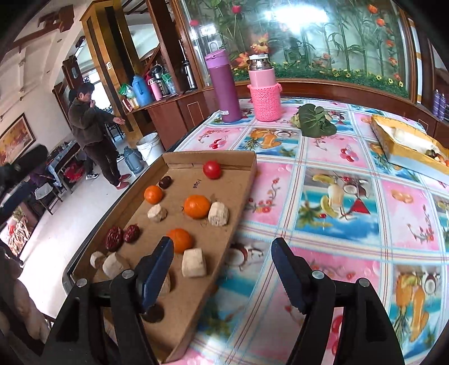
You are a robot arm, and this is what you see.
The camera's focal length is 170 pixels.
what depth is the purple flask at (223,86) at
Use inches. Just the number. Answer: 16.0
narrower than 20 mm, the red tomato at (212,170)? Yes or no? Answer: no
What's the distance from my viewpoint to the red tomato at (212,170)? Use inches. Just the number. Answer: 11.1
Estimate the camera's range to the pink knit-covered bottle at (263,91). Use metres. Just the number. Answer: 0.362
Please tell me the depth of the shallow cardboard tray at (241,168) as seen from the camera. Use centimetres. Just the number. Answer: 29.4
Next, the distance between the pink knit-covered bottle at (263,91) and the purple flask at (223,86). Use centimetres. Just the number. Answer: 11.7
